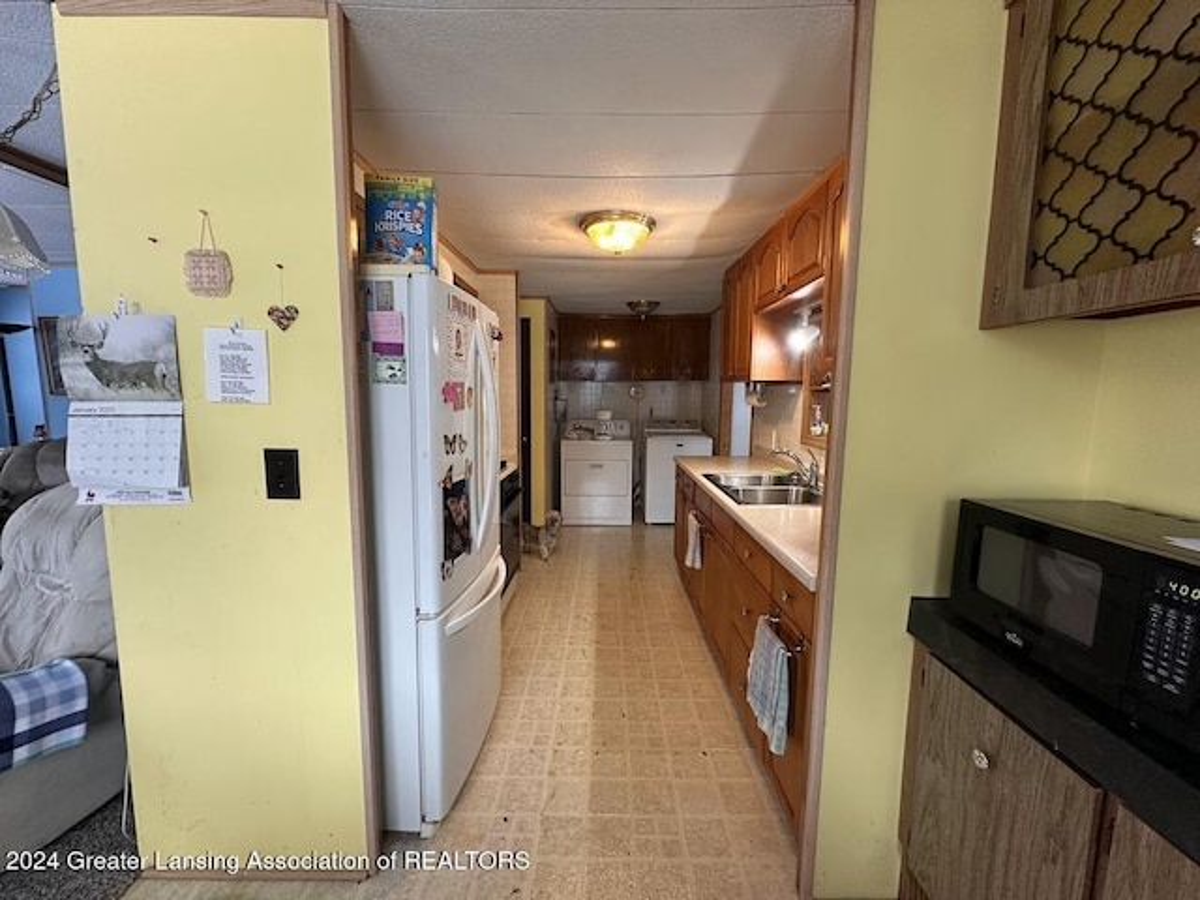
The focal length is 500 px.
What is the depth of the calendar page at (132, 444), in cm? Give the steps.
Endpoints: (66, 444), (183, 444)
Real size ≈ 28.7 cm
Size in pixels = 183 - 66 = 117 px
Depth = focal length × real size / size in pixels = 500 × 28.7 / 117 = 122.6 cm
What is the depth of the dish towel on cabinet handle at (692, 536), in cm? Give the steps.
Endpoints: (693, 510), (692, 569)
Real size ≈ 31.6 cm
Size in pixels = √((693 - 692)² + (569 - 510)²) = 59 px
Depth = focal length × real size / size in pixels = 500 × 31.6 / 59 = 267.8 cm
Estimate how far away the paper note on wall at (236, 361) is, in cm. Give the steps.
Endpoints: (236, 327), (236, 403)
Real size ≈ 18.5 cm
Size in pixels = 403 - 327 = 76 px
Depth = focal length × real size / size in pixels = 500 × 18.5 / 76 = 121.7 cm
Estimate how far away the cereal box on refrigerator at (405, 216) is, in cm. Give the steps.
Endpoints: (400, 176), (400, 264)
Real size ≈ 24.2 cm
Size in pixels = 264 - 176 = 88 px
Depth = focal length × real size / size in pixels = 500 × 24.2 / 88 = 137.5 cm
